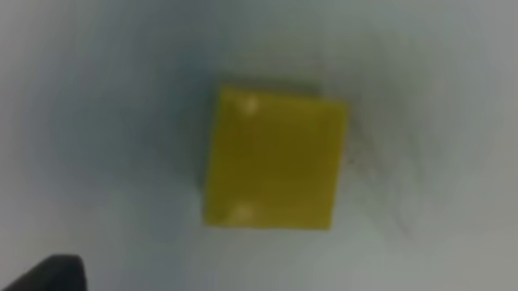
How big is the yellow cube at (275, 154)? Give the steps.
Actual size: about 4.1 cm
Opposite edges: (266, 226), (284, 93)
Size in the image = sqrt((284 - 266)^2 + (226 - 93)^2) = 134 px
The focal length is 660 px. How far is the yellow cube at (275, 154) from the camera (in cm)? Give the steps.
Distance = focal length * actual size / size in the image = 660 * 4.1 / 134 = 20.2 cm
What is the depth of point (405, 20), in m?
0.226
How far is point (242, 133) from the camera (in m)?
0.203
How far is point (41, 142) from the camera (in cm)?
21.0
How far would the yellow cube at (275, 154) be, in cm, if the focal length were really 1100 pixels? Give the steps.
Distance = focal length * actual size / size in the image = 1100 * 4.1 / 134 = 33.7 cm
